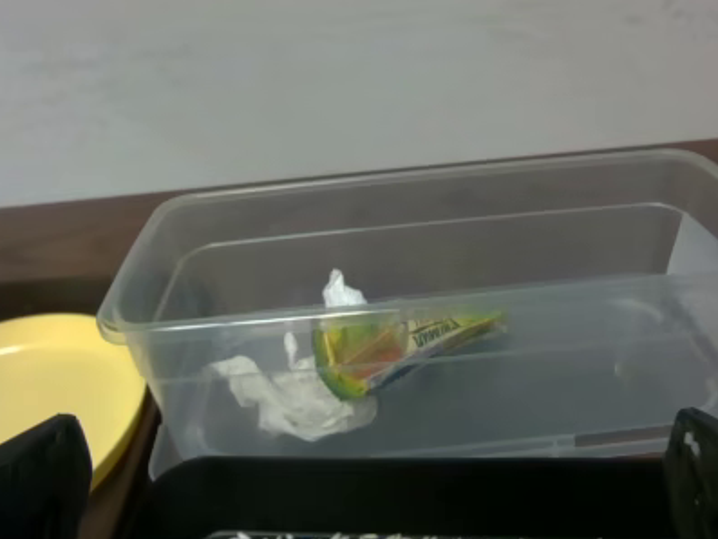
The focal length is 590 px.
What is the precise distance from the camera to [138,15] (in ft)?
1.753

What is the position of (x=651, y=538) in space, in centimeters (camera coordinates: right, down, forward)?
(12.6, 11.6, 25.3)

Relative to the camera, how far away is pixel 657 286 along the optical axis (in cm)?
25.0

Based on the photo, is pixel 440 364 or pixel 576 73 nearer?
pixel 440 364

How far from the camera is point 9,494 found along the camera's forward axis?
8.0 centimetres

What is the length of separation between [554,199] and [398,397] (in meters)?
0.166

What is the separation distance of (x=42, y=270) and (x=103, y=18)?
0.237 meters

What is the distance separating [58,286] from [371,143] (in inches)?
12.68

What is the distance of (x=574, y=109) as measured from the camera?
59.1 centimetres

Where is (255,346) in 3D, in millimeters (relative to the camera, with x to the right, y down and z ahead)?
(-45, 33, 258)

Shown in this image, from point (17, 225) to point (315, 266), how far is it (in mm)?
394

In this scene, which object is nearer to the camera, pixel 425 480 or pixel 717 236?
pixel 425 480

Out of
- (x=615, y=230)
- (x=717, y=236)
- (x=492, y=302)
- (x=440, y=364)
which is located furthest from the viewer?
(x=615, y=230)

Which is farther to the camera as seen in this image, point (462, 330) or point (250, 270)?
point (250, 270)

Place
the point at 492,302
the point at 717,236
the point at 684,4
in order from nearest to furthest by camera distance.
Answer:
the point at 492,302
the point at 717,236
the point at 684,4

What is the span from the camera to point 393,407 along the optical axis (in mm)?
284

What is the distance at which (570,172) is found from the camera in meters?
0.350

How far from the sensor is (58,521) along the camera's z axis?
0.301 feet

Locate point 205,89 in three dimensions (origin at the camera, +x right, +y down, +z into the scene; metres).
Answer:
(-0.151, -0.177, 0.573)

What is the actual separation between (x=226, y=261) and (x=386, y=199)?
0.105 metres

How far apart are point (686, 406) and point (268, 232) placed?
0.247 m

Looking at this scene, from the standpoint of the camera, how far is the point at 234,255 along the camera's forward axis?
363 mm

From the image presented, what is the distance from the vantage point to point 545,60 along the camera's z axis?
56.4 centimetres
